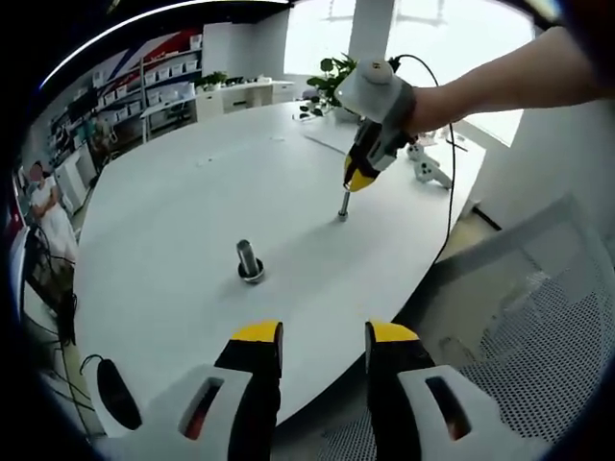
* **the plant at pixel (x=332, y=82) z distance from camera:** 74.0 centimeters.
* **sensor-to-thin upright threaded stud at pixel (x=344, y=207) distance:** 35.5 centimeters.
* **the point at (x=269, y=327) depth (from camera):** 9.6 centimeters.
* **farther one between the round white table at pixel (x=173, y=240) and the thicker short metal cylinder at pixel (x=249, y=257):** The round white table.
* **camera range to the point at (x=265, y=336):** 8.7 centimeters.
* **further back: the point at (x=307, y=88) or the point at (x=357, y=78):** The point at (x=307, y=88).
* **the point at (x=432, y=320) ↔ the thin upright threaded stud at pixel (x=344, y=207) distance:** 24.2 centimeters.
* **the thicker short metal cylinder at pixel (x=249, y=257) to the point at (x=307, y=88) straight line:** 406.6 centimeters.
